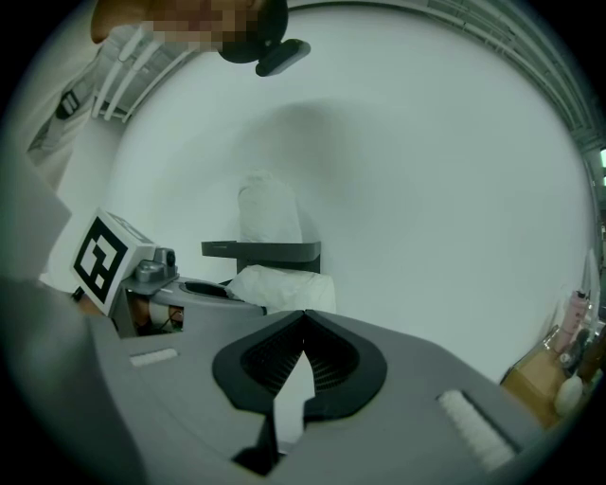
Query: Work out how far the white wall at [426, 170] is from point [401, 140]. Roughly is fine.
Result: 7 cm
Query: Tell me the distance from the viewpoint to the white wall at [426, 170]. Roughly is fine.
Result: 19 cm
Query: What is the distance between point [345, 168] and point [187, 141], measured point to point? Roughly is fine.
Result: 46 cm
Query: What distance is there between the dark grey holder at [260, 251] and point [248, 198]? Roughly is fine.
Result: 7 cm
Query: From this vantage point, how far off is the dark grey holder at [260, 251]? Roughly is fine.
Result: 16 cm
